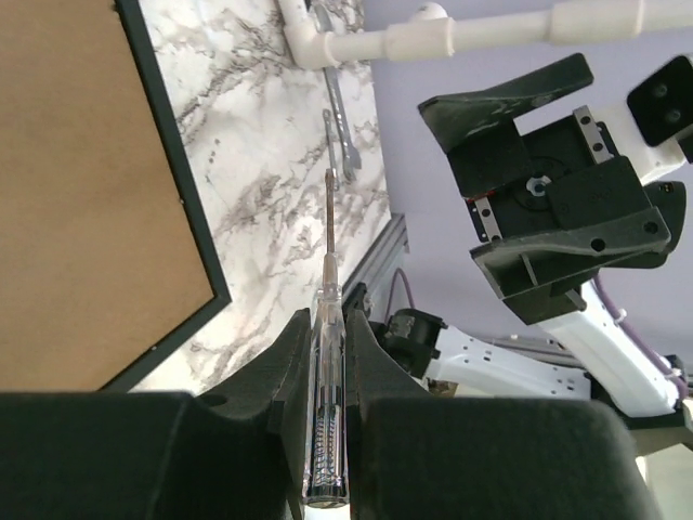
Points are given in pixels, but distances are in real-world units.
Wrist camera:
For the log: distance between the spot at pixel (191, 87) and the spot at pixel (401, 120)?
~432 millimeters.
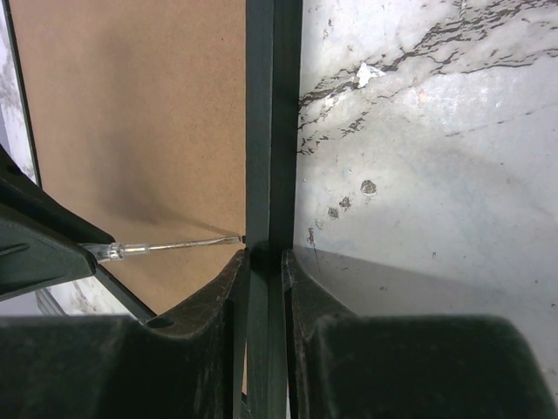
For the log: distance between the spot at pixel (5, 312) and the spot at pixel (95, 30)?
~726 millimeters.
